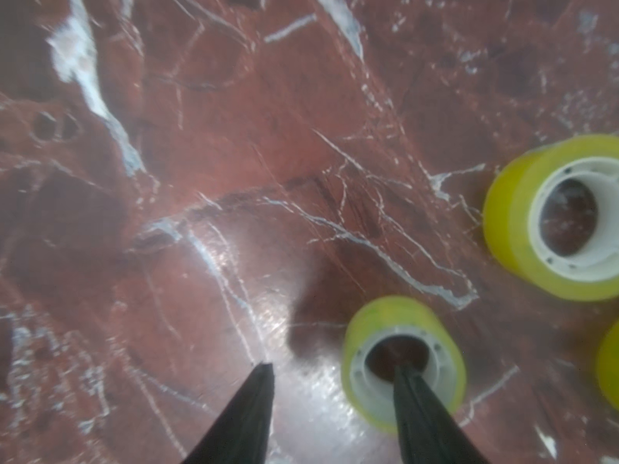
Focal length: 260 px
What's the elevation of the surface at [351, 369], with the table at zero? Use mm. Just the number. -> 18
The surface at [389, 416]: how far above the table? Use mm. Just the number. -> 15
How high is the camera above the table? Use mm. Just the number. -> 106
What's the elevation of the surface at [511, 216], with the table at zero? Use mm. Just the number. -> 17
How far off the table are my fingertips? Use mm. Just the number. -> 16
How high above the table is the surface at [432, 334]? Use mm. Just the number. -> 15
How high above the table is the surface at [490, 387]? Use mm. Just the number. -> 0
